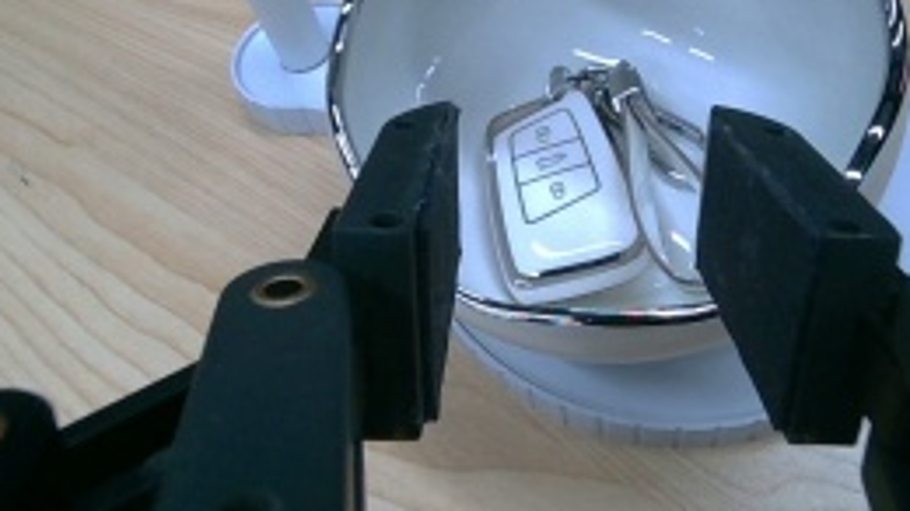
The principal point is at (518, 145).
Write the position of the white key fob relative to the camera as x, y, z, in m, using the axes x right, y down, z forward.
(0.013, 0.026, 0.200)
